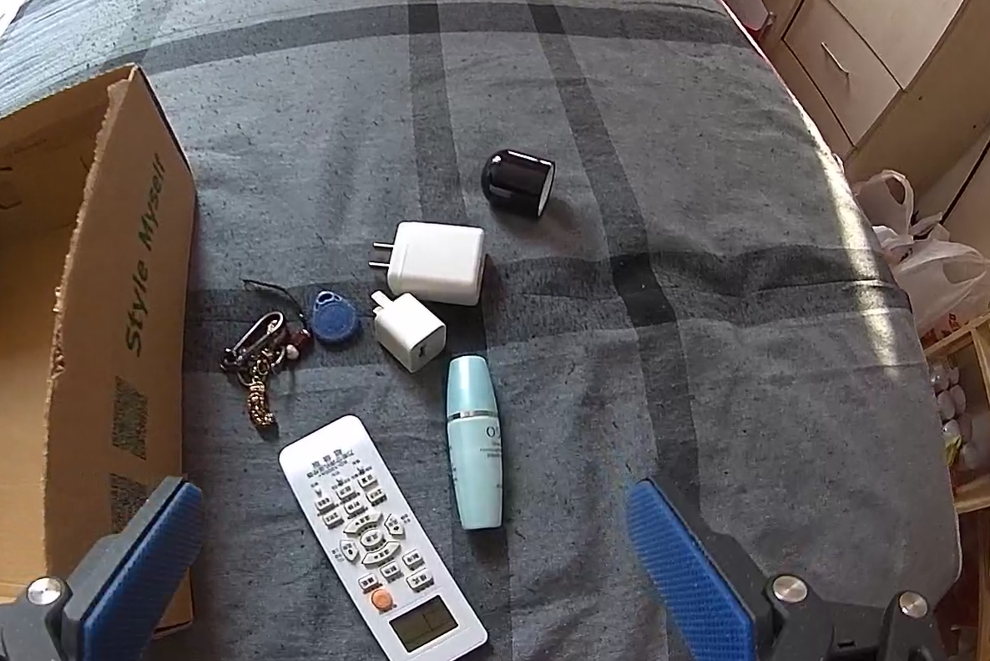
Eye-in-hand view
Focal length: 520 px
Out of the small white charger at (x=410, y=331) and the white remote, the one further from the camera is the small white charger.
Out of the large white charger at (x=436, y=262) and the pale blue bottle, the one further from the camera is the large white charger.
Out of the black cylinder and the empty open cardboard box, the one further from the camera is the black cylinder.
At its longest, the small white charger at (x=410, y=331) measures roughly 5 cm.
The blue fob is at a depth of 29 cm.
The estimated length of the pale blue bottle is 9 cm.
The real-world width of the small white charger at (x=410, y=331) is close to 3 cm.
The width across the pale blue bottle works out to 3 cm.
